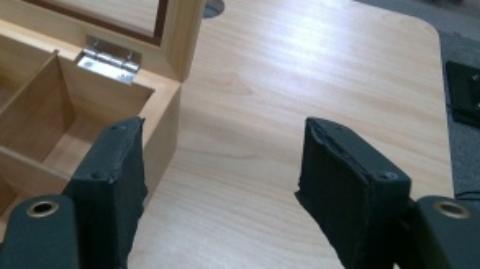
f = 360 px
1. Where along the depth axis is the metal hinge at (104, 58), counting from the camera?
21.8 cm
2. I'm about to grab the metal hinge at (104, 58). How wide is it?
1.9 cm
